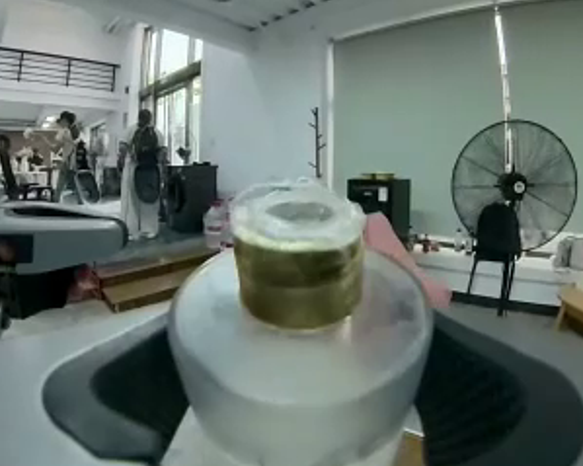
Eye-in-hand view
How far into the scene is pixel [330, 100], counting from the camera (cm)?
Depth: 302.2 centimetres.

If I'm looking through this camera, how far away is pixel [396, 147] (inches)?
Its depth is about 107.8 inches.

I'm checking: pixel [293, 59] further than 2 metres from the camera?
Yes

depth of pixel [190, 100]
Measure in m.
I'd estimate 5.026 metres.

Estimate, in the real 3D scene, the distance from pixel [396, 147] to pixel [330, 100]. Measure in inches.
Roughly 36.8 inches in a straight line.

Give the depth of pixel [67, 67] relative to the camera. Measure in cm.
I'd say 584.3 centimetres.

